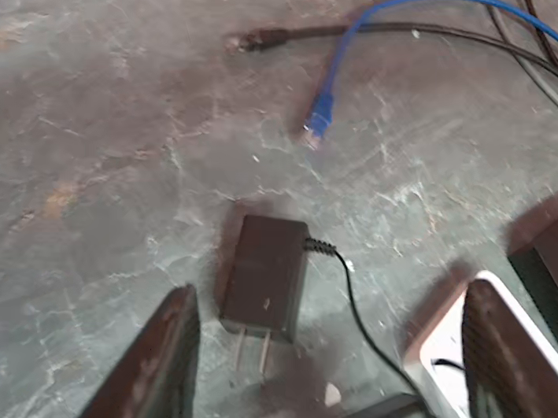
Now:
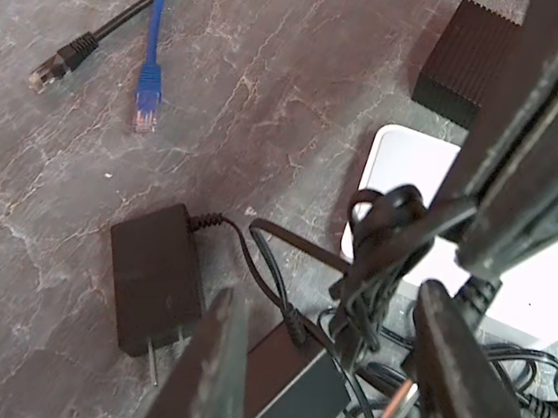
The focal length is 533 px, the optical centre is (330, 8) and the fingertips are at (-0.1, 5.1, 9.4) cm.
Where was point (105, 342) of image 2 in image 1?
[209, 298]
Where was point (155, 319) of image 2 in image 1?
[252, 310]
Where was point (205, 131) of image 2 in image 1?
[339, 171]
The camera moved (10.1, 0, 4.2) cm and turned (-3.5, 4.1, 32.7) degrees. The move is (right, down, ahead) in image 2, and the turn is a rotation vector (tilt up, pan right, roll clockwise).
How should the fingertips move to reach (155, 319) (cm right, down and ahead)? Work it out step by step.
Match in image 1: (252, 310)
Lens distortion: small
Without the rotation = (252, 310) rotated by (3.5, -4.1, -32.7) degrees = (380, 275)
Shift in x = 380 − 155 = 225 px
Pixels from centre = 380 − 330 = 50 px
Depth = (focal length × move right − pixels from centre × move ahead) ÷ shift = (533 × 10.1 − 50 × 4.2) ÷ 225 = (5383.3 − 210) ÷ 225 = 5173.3 ÷ 225 = 23.0 cm
Right of the camera ≈ -7.6 cm
Down from the camera ≈ 12.6 cm
From the fingertips = (right, down, depth) − fingertips = (-7.6, 12.6, 23.0) − (-0.1, 5.1, 9.4) = (-7.5, 7.5, 13.6) cm
Is that point where the fingertips would close? no
